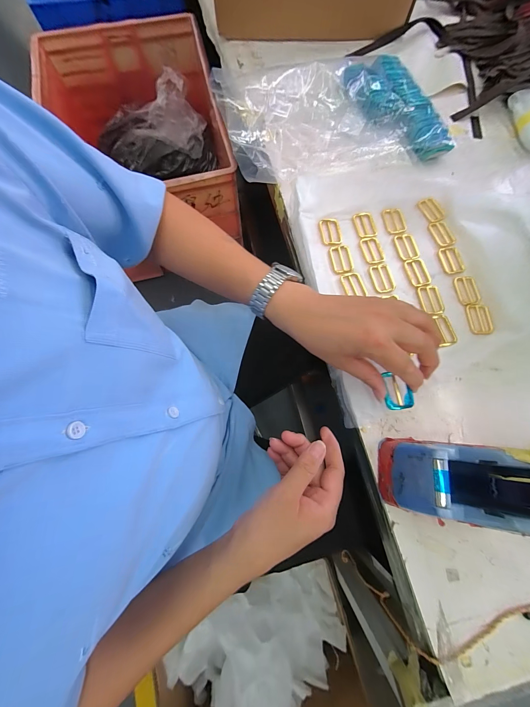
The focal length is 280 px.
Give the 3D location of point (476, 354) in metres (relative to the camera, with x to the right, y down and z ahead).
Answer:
(0.283, 0.001, 0.368)

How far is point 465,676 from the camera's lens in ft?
0.888

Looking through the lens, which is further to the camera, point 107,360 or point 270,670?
point 270,670

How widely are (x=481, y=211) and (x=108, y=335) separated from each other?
1.803 feet

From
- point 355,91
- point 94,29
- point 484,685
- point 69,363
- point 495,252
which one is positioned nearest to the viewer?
point 69,363

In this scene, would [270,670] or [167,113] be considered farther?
[167,113]

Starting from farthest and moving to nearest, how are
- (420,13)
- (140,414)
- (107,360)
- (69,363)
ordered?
(420,13) → (140,414) → (107,360) → (69,363)

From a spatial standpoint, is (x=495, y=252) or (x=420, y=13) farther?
(x=420, y=13)

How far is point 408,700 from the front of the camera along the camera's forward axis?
0.272 metres

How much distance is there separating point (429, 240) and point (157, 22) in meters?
1.484

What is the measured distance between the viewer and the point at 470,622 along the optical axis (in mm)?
284

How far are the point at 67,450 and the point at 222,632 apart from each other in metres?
0.642

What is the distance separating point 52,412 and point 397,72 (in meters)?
0.705

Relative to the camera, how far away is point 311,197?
411 millimetres

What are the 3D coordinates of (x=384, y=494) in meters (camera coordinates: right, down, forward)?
(0.134, 0.159, 0.310)

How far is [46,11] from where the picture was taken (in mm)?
1180

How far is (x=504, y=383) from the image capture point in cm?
36.6

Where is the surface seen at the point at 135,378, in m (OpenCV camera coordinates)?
(-0.102, 0.020, 0.218)

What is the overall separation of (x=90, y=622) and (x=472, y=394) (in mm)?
443

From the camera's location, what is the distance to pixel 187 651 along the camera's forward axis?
61.5 centimetres

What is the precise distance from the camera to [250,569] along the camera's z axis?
24.7 centimetres

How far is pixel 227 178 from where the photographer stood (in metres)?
0.891
